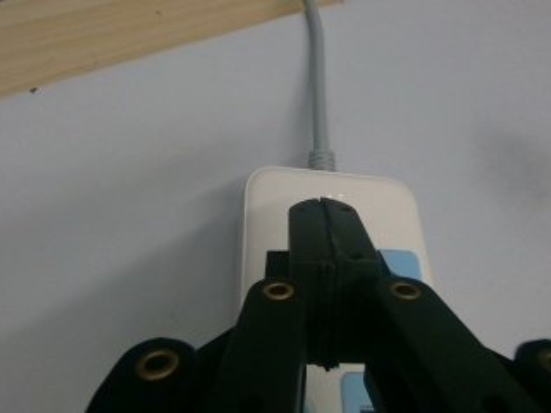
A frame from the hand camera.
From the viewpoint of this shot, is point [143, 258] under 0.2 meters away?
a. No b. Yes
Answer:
b
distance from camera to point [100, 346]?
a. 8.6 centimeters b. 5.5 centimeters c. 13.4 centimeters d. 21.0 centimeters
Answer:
c
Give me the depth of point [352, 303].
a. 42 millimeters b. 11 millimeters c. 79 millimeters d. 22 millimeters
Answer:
c
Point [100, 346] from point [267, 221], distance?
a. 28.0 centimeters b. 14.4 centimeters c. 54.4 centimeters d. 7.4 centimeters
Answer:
d
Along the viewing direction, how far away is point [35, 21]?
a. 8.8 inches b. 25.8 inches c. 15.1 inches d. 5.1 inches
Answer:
a
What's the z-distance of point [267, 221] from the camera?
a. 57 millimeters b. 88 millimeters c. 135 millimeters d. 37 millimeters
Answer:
c
